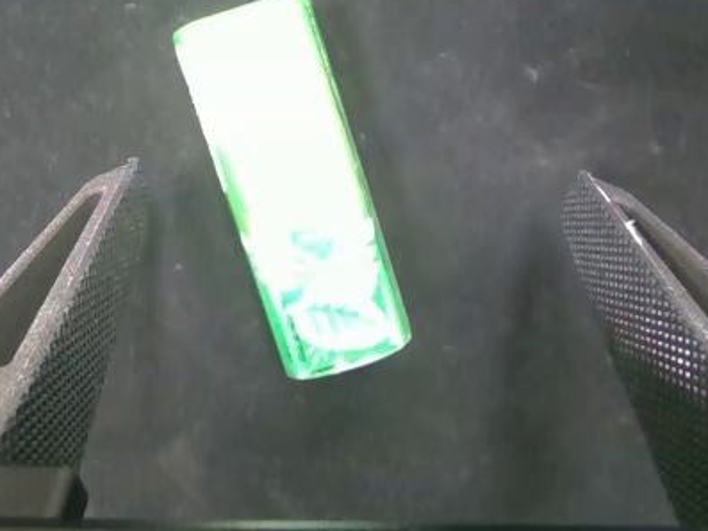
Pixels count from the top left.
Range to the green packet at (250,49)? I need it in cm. 11.4 centimeters.
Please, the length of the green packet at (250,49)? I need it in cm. 7.7 centimeters.
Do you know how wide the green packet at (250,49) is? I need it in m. 0.028 meters.
